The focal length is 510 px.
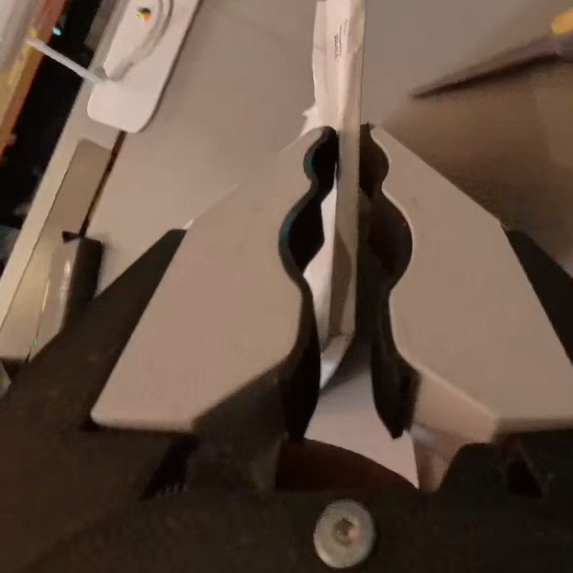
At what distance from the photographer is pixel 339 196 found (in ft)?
0.43

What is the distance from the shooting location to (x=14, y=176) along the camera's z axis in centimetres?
170.4

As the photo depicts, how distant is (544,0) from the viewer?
0.21m

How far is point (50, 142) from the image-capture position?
5.816ft

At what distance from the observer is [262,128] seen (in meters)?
0.36

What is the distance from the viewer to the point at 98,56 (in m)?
0.62

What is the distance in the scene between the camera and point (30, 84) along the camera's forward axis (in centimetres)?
164.7

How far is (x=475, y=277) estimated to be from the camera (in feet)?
0.27
